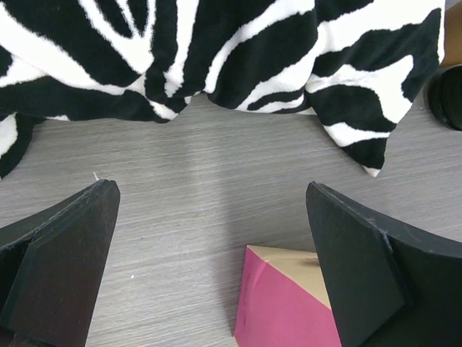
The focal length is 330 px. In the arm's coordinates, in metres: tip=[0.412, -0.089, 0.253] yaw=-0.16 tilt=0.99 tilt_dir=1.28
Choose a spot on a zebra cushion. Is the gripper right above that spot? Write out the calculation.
Zebra cushion: pixel (69, 33)
Spot straight below the gripper: (172, 183)
Offset right in the picture ≈ -0.085 m
Offset up in the picture ≈ 0.107 m
Picture right, in the arm's axes = (cos(yaw), sin(yaw)) = (cos(-0.16), sin(-0.16)) = (0.987, -0.159)
Picture up, in the arm's axes = (-sin(yaw), cos(yaw)) = (0.159, 0.987)
Move = offset right * picture right + offset up * picture up = -0.085 * (0.987, -0.159) + 0.107 * (0.159, 0.987) = (-0.067, 0.119) m
Target = tip + move = (0.412, -0.089) + (-0.067, 0.119) = (0.345, 0.030) m
Length of the move = sqrt((-0.067)^2 + 0.119^2) = 0.137 m
Lined up (within 0.02 m)? 0.137 >= 0.02, so no
